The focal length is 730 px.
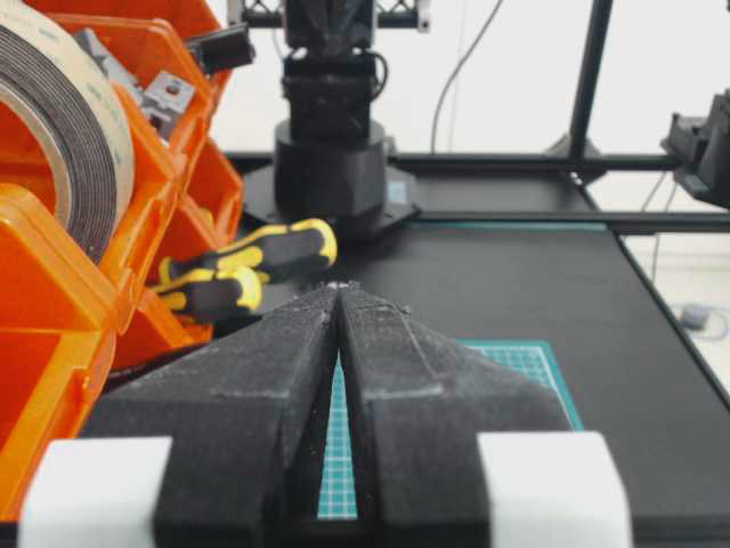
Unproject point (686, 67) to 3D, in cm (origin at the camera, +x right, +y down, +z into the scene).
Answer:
(87.3, -52.5, 188.3)

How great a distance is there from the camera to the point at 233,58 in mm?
424

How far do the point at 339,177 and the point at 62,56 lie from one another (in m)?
0.54

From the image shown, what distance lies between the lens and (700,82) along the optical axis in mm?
1905

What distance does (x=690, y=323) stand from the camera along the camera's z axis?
2.02m

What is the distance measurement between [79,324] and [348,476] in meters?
0.31

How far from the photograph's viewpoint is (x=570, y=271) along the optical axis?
75.3 centimetres

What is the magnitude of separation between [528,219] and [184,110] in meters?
0.54

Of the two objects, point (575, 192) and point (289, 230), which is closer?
point (289, 230)

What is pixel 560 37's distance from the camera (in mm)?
1855

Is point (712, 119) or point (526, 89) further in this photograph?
point (526, 89)

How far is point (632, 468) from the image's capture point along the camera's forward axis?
1.713 feet

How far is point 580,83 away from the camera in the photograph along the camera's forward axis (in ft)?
2.95

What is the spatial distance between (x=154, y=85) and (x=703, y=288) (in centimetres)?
215.9

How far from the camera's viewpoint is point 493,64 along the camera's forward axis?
6.193 feet

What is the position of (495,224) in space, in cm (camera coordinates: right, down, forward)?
(16.5, -5.2, 83.2)

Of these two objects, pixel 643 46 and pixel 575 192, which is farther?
pixel 643 46

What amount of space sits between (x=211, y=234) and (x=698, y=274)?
7.067 ft

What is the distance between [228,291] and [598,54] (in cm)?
67.5

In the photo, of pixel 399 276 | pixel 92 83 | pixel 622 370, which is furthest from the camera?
pixel 399 276

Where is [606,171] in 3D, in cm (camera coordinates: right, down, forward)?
(33.7, -12.9, 95.7)

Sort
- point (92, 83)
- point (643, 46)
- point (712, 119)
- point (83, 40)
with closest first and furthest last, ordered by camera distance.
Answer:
point (92, 83) → point (83, 40) → point (712, 119) → point (643, 46)

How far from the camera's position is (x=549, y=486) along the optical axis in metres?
0.07
